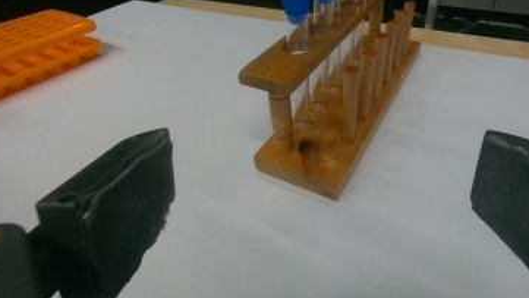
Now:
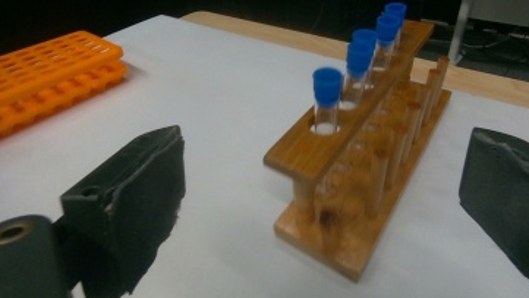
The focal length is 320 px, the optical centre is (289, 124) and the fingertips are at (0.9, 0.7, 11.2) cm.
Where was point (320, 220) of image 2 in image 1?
[299, 149]
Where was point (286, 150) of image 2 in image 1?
[260, 66]
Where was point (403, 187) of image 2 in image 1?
[378, 121]
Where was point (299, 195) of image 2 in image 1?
[276, 118]
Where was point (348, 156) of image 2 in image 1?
[324, 97]
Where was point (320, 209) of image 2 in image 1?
[299, 140]
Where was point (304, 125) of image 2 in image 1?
[277, 49]
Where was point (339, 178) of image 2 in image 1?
[316, 114]
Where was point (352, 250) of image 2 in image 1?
[330, 170]
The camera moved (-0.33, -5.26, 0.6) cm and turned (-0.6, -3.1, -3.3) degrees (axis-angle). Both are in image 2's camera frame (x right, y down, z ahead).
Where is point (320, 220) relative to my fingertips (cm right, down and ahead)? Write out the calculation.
Same point in image 1: (299, 149)
Lens distortion: small
With the camera's turn undone = (299, 149) rotated by (0.6, 3.1, 3.3) degrees = (315, 147)
Parallax in y = 147 − 220 = -73 px
Pixels from centre = 147 − 124 = 23 px
Depth = (focal length × move down − pixels from centre × move ahead) ÷ parallax = (320 × (-5.26) − 23 × 0.6) ÷ (-73) = (-1683.2 − 13.8) ÷ (-73) = -1697 ÷ (-73) = 23.2 cm
Right of the camera = (x − centre x) × depth ÷ focal length = (320 − 289) × 23.2 ÷ 320 = 2.2 cm
Down from the camera = (y − centre y) × depth ÷ focal length = (220 − 124) × 23.2 ÷ 320 = 7.0 cm
Offset = (right, down, depth) − fingertips = (2.2, 7.0, 23.2) − (0.9, 0.7, 11.2) = (1.3, 6.3, 12.0) cm
Between the fingers? no
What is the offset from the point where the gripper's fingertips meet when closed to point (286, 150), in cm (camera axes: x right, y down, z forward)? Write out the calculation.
Same point in image 1: (260, 66)
Lens distortion: small
With the camera's turn undone = (260, 66) rotated by (0.6, 3.1, 3.3) degrees = (281, 62)
Parallax in y = 62 − 150 = -88 px
Pixels from centre = 62 − 124 = -62 px
Depth = (focal length × move down − pixels from centre × move ahead) ÷ parallax = (320 × (-5.26) − (-62) × 0.6) ÷ (-88) = (-1683.2 − (-37.2)) ÷ (-88) = -1646 ÷ (-88) = 18.7 cm
Right of the camera = (x − centre x) × depth ÷ focal length = (286 − 289) × 18.7 ÷ 320 = -0.2 cm
Down from the camera = (y − centre y) × depth ÷ focal length = (150 − 124) × 18.7 ÷ 320 = 1.5 cm
Offset = (right, down, depth) − fingertips = (-0.2, 1.5, 18.7) − (0.9, 0.7, 11.2) = (-1.1, 0.8, 7.5) cm
Between the fingers? no
